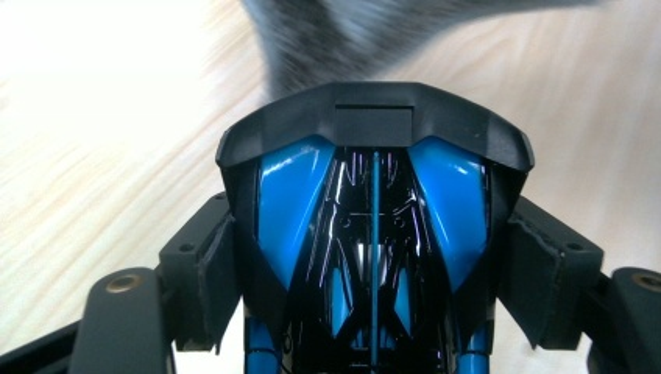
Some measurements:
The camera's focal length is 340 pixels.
depth from camera for the spot at pixel 24,303
168 mm
I'm trying to figure out how much farther back the spot at pixel 39,97 is than the spot at pixel 335,239. Any idea?
147 mm
does the camera sit more than 500 mm from the spot at pixel 175,195
Return a boolean.
false
Does the camera see the spot at pixel 181,36 from a shorter distance than the spot at pixel 27,321? Return a boolean.
false
Tell me if the spot at pixel 301,246 is nearer to the camera than 200 mm. Return a boolean.
true
